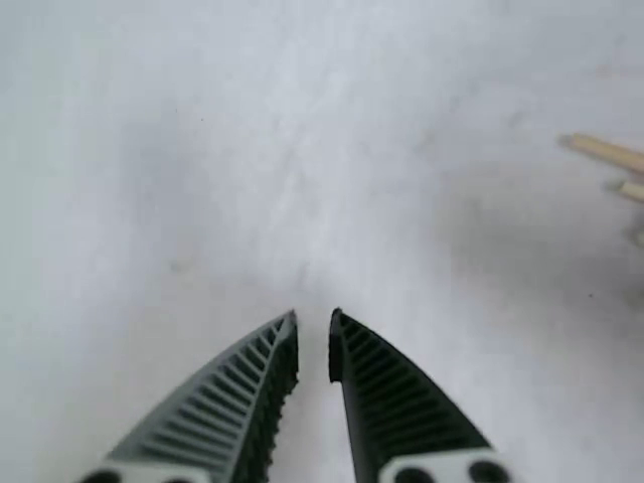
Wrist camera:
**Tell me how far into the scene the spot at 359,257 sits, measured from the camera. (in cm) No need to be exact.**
16

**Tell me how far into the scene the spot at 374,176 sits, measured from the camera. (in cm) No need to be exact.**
16

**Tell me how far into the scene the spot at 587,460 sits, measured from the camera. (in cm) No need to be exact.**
13

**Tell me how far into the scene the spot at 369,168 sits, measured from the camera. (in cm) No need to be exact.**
16

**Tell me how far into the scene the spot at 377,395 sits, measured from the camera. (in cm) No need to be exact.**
9

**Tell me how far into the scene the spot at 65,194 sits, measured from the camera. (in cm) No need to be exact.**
19

